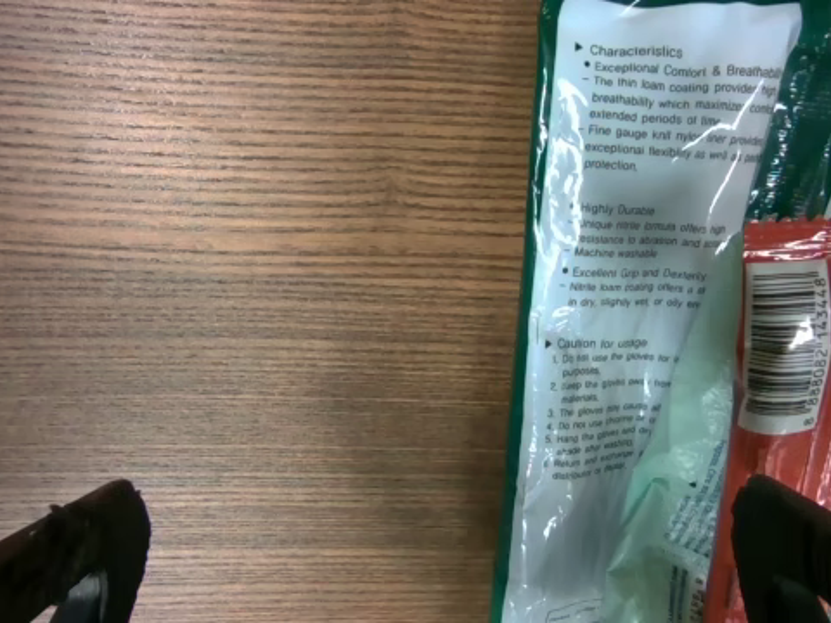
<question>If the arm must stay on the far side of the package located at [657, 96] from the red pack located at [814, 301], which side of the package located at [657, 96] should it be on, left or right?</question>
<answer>left</answer>
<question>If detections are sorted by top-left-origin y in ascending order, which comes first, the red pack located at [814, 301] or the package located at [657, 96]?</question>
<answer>the package</answer>
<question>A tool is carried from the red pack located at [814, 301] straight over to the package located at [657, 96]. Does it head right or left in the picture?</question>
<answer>left</answer>
